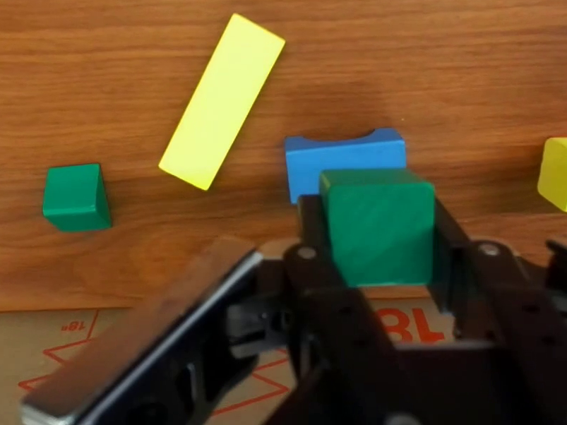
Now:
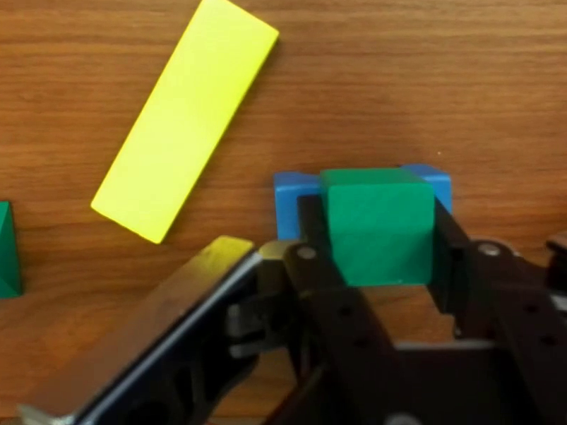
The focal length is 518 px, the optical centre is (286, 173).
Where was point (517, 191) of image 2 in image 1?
[458, 145]
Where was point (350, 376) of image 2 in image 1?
on the gripper
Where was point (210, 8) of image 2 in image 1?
[234, 27]
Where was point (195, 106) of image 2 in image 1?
[228, 96]
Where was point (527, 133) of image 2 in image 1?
[466, 103]
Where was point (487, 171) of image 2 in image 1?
[437, 131]
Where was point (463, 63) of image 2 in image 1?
[419, 54]
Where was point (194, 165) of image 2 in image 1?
[229, 137]
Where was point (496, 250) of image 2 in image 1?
on the gripper
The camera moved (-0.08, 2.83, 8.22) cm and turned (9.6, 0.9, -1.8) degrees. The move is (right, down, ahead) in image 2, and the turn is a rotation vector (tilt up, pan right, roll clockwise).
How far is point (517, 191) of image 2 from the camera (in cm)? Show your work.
Same point in image 1: (458, 145)
Lens distortion: small
With the camera's turn undone = (458, 145) rotated by (-9.6, -0.9, 1.8) degrees = (449, 237)
Disparity in x = 449 - 517 = -68 px
Pixels from centre = 449 - 286 = 163 px
Depth = (focal length · move right - pixels from centre · move ahead) / disparity = (518 · (-0.08) - 163 · 8.22) / (-68) = (-41.44 - 1339.86) / (-68) = -1381.3 / (-68) = 20.3 cm
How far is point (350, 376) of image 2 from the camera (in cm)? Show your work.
Same point in image 1: it moves with the camera, so can't triangulate
Estimated depth ≈ 7.8 cm
